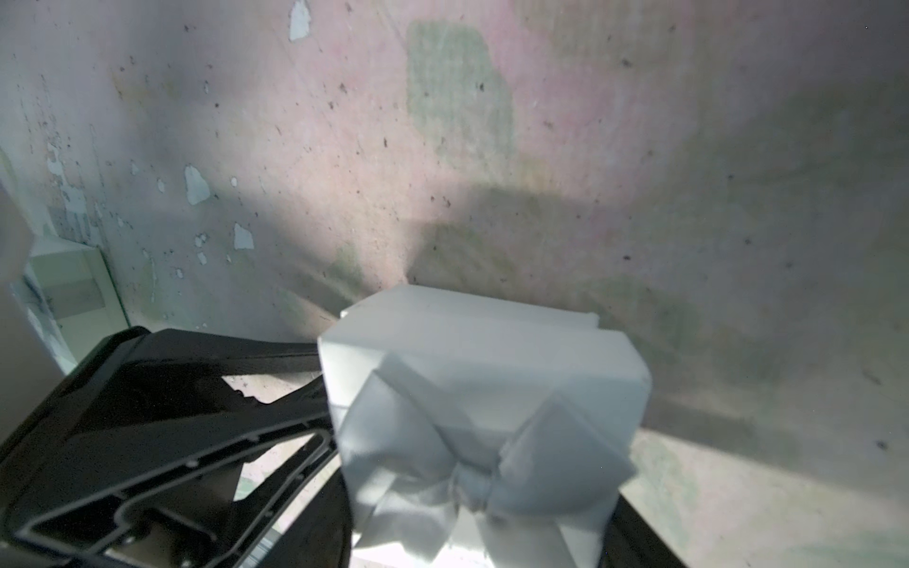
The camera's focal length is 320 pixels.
How much must you move, and which ways, to put your fingers on the white ribbon bow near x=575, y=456? No need to be exact. Approximately 2 cm to the right, 3 cm up and 2 cm back.
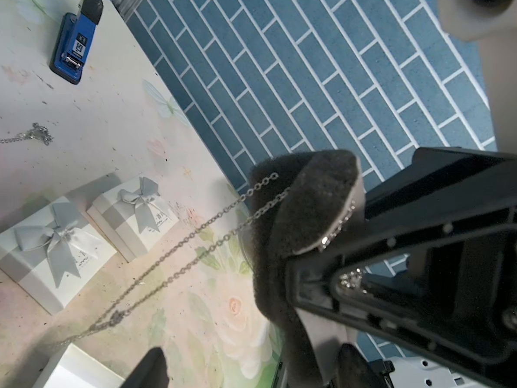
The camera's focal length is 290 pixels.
How much must you move, and which ways, to put your fingers on the blue stapler? No need to be exact. Approximately 23 cm to the left, 8 cm up and 37 cm forward.
